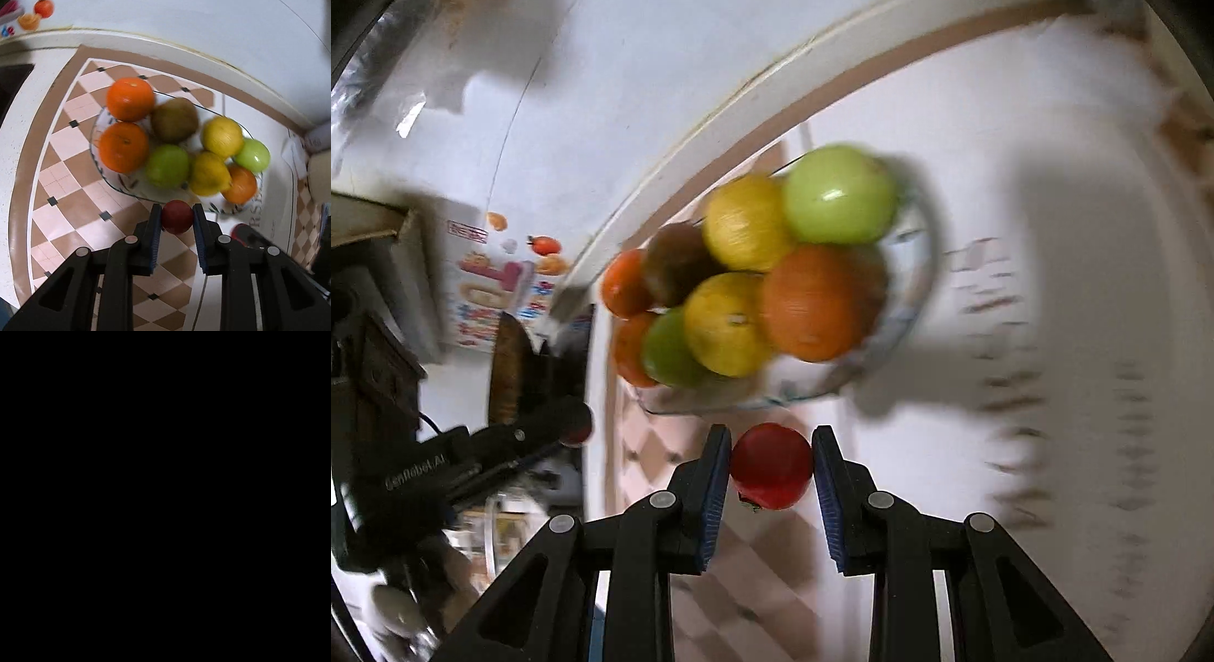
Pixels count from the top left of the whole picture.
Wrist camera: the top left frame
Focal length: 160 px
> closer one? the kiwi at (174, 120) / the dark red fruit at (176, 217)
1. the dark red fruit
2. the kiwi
1
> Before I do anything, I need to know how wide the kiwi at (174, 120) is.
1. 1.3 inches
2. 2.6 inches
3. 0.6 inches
2
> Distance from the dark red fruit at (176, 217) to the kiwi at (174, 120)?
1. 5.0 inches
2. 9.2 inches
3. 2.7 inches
1
